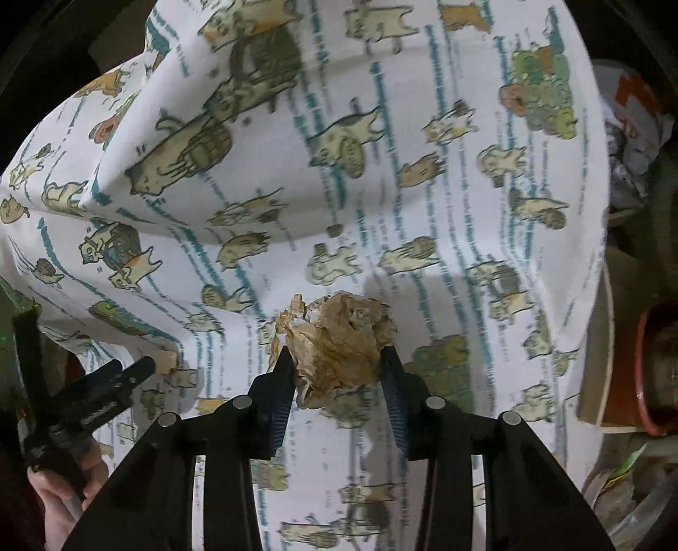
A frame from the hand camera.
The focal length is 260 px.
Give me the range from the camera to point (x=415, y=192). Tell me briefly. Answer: 18.3 cm from the camera.
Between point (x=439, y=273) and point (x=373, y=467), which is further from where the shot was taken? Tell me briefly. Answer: Farther: point (x=439, y=273)
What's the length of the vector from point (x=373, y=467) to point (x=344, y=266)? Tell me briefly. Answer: Estimated: 16.3 cm.
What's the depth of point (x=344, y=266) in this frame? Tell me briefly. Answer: Around 21.1 cm.
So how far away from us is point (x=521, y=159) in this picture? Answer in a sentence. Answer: The camera is 14.7 cm from point (x=521, y=159).
